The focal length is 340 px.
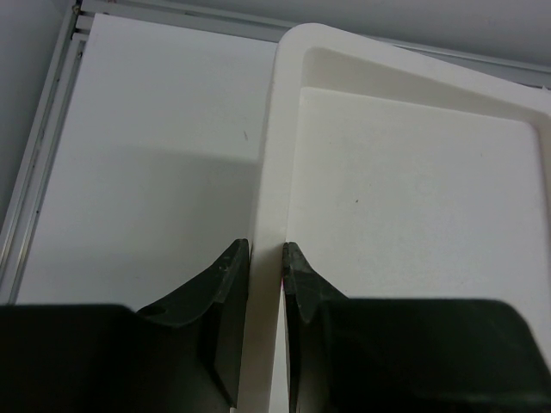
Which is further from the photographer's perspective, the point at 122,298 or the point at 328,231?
the point at 122,298

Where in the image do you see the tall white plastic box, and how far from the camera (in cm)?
(269, 146), 16.4 cm

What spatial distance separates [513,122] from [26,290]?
0.504 metres

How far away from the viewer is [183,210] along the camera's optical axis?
43.1cm

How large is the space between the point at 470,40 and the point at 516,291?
0.473 metres

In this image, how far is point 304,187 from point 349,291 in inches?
2.49

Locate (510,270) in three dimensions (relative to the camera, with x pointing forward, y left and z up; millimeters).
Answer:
(206, -144, -37)

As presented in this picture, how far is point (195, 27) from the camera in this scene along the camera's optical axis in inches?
19.64

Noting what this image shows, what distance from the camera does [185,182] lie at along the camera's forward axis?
440 millimetres

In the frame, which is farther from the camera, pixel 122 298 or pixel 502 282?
pixel 122 298

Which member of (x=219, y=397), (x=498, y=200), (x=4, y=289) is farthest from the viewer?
(x=4, y=289)

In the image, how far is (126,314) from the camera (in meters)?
0.033

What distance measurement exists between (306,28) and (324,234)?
0.110 m

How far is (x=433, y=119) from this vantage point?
214 mm

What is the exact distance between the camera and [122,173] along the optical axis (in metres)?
0.433

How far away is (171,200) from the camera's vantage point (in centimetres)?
43.2

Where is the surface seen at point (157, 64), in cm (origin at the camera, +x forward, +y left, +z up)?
(47.7, 17.2, 20.9)

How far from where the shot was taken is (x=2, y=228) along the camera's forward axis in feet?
1.405
